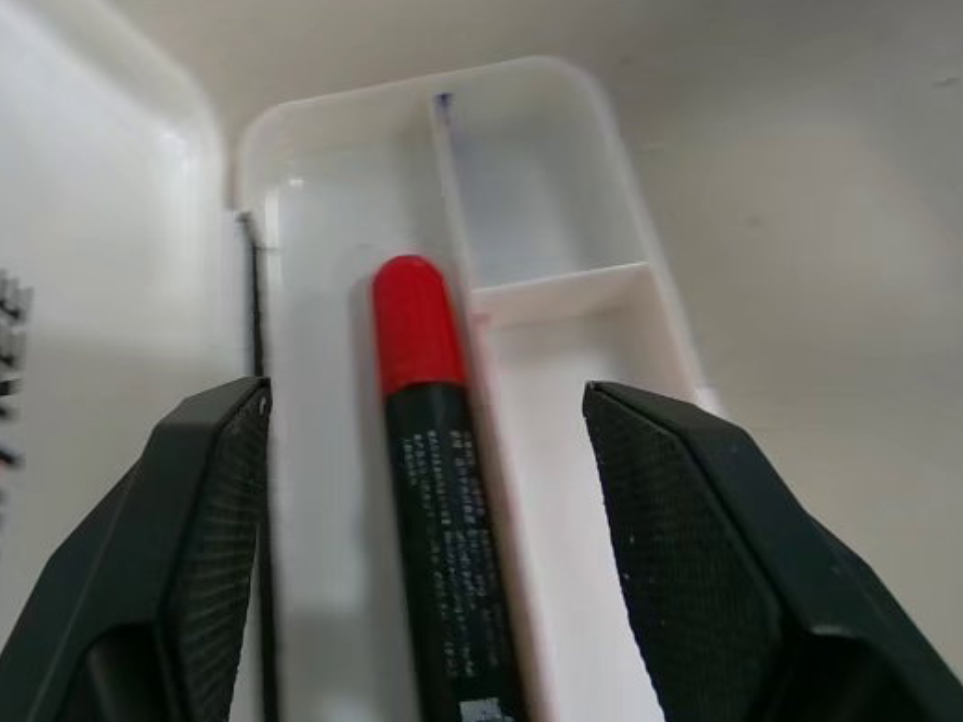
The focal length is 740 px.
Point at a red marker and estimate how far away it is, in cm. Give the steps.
Location: (435, 455)
Opposite edges: (400, 535), (491, 519)
Apparent span = sqrt((491 - 400)**2 + (535 - 519)**2) = 92 px
Real span ~ 1.7 cm
Depth = focal length * real span / apparent span = 740 * 1.7 / 92 = 13.7 cm
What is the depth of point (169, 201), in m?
0.16
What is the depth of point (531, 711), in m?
0.13
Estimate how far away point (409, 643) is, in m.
0.13
